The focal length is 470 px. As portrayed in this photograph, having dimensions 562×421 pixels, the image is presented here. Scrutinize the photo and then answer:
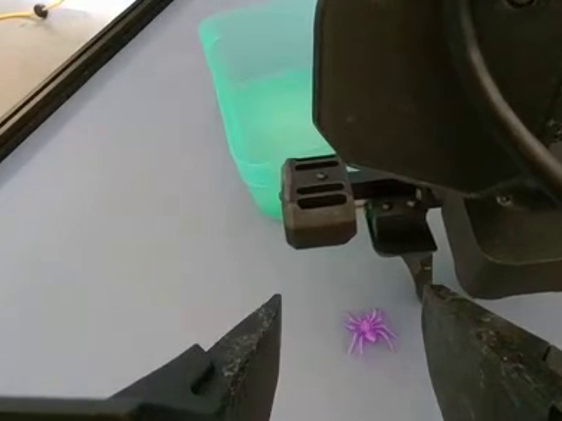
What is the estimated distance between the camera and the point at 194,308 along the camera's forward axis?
302mm

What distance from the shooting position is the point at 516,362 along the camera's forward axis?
0.066m

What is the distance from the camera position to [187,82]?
451 mm

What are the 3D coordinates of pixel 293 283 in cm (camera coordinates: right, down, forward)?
(0.9, 4.8, 30.3)

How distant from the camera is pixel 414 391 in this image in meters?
0.251

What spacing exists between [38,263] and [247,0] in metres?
0.361

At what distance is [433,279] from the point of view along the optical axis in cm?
28.9

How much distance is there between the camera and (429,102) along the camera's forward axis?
107 millimetres

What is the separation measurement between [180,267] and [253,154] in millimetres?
112

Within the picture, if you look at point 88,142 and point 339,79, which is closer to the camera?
point 339,79

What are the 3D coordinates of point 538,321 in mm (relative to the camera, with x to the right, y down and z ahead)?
(152, 65, 265)

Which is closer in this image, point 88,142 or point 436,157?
point 436,157

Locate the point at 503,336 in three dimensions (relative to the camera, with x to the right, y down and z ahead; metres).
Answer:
(0.037, 0.021, 0.074)

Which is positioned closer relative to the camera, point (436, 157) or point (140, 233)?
point (436, 157)

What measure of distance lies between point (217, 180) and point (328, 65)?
265 mm

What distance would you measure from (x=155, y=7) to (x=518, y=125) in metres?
0.524

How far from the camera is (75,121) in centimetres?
43.9

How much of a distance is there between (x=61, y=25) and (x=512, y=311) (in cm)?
255.8

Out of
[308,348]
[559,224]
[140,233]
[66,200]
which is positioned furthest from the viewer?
[66,200]

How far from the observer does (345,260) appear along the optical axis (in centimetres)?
30.7

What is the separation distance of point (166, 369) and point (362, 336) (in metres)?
0.224

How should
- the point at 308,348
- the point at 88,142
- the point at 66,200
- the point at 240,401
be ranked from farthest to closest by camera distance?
the point at 88,142 > the point at 66,200 > the point at 308,348 > the point at 240,401

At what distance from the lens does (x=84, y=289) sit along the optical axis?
12.71 inches
